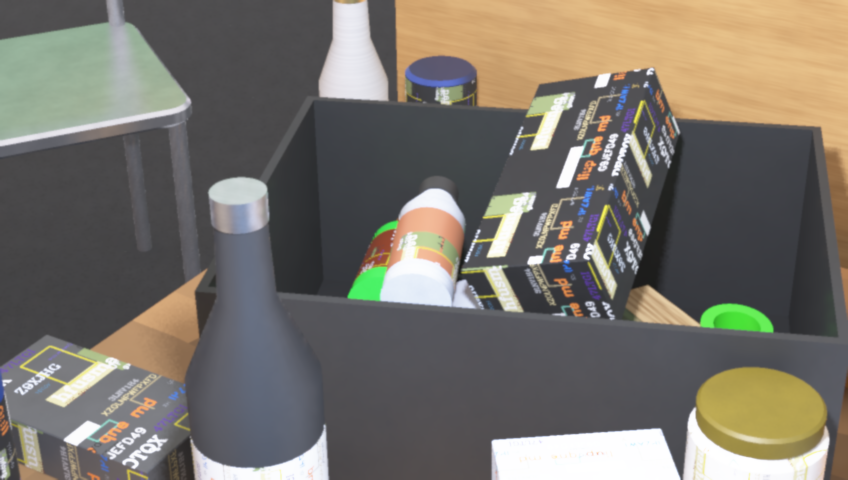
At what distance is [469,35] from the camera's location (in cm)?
143.4

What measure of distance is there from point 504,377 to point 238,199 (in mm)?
244

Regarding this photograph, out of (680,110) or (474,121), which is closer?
(474,121)

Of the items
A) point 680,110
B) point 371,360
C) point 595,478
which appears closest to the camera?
point 595,478

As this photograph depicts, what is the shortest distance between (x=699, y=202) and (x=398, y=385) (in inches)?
13.67

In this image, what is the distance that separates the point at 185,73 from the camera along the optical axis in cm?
360.6

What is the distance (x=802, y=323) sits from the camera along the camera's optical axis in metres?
1.091

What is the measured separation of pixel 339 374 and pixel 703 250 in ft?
1.237

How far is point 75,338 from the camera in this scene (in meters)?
2.599

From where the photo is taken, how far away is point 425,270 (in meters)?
1.003

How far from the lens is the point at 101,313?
2.669 meters

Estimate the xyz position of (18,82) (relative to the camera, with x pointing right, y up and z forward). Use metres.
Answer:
(-0.661, 0.257, 2.424)

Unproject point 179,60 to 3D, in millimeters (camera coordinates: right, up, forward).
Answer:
(-604, 444, 3676)

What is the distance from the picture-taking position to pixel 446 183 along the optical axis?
109.5 centimetres

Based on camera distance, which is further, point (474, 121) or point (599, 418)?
point (474, 121)

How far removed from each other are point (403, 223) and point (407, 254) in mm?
41

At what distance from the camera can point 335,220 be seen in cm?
123.4

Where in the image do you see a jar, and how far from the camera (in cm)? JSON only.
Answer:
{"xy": [756, 428], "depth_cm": 82.9}
